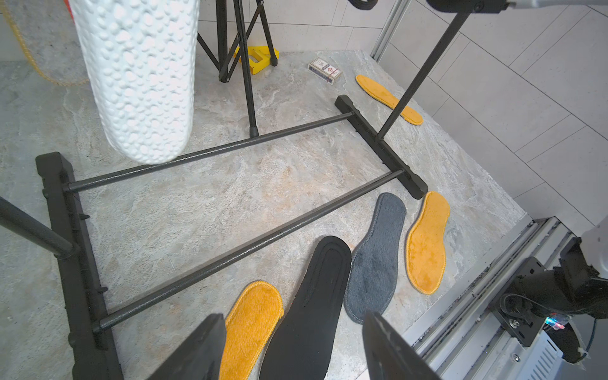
1. If a laser dot intended for the yellow insole at [425, 250] fell on the black insole at [298, 351], would the dot be off to the right or left of where it should be?
Left
2. Tearing strips off a print of this image starting at its bottom, which of the yellow insole at [425, 250] or the black insole at [298, 351] is torn away first?
The black insole
3. Does nudging the black insole at [298, 351] toward the right edge of the picture mean closing in on the yellow insole at [425, 250] sideways?
Yes
4. To make the black insole at [298, 351] as far from the camera as the yellow insole at [425, 250], which way would the black insole at [298, 351] need to move, toward the camera or away from the camera?
Away from the camera
5. Treating the picture as a map oriented with south at the top, which is further south: the black insole at [298, 351] or the yellow insole at [425, 250]?
The yellow insole
